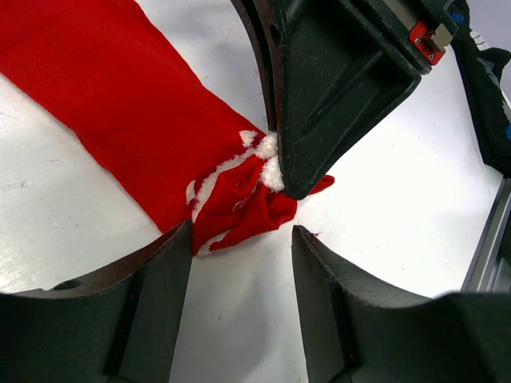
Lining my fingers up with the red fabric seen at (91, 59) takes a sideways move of 79 millimetres left.
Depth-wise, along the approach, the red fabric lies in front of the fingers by 72 millimetres.
